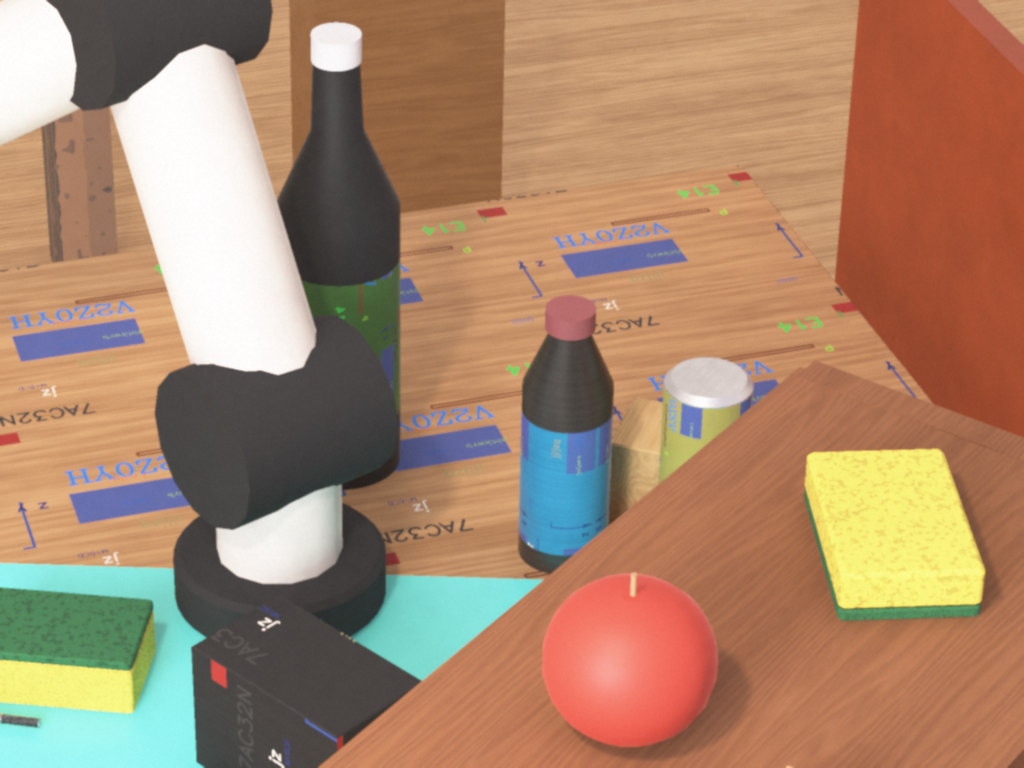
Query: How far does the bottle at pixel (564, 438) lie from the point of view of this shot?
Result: around 1.83 m
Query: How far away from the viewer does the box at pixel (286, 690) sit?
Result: around 1.65 m
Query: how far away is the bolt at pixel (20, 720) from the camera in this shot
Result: around 1.74 m
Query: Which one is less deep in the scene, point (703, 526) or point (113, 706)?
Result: point (703, 526)
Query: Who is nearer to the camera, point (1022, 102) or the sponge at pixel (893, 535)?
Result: the sponge at pixel (893, 535)
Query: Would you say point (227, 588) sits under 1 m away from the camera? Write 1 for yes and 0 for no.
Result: 0
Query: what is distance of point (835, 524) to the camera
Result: around 1.36 m
